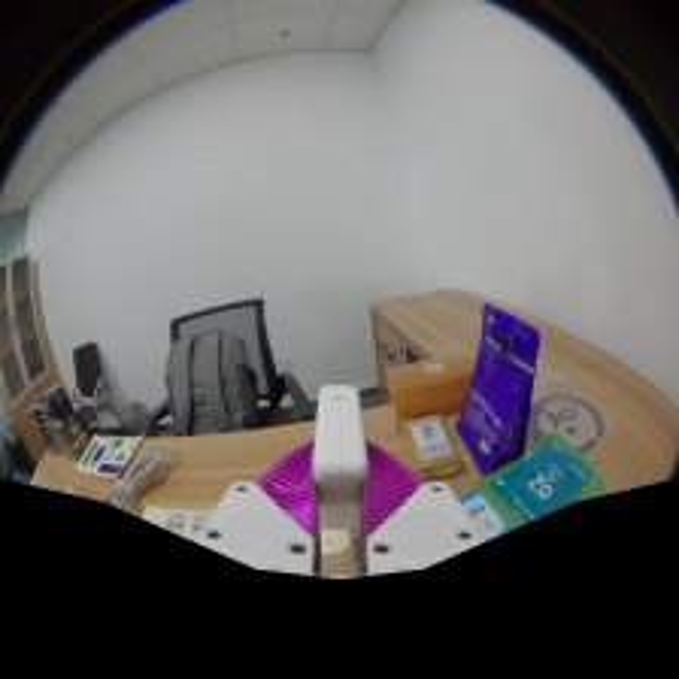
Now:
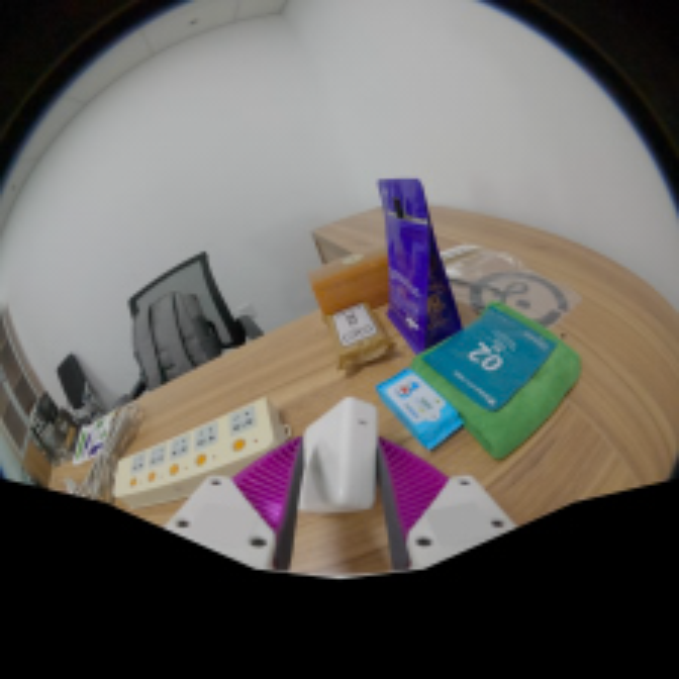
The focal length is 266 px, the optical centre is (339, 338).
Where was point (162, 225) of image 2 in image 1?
[219, 254]
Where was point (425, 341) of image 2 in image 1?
[492, 465]
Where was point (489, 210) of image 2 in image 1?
[545, 316]
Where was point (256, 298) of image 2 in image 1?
[296, 352]
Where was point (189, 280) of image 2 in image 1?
[240, 323]
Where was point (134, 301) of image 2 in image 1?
[177, 325]
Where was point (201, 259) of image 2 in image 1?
[257, 305]
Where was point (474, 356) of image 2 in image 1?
[532, 485]
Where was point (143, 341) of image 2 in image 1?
[179, 369]
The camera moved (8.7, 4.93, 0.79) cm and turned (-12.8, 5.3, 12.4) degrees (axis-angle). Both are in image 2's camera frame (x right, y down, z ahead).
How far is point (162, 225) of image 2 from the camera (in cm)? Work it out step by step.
In image 1: (219, 254)
Lens distortion: too large to triangulate
Depth by eye ~ 110.9 cm
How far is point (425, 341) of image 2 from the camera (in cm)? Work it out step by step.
In image 1: (492, 465)
Lens distortion: too large to triangulate
Depth by eye ~ 28.5 cm
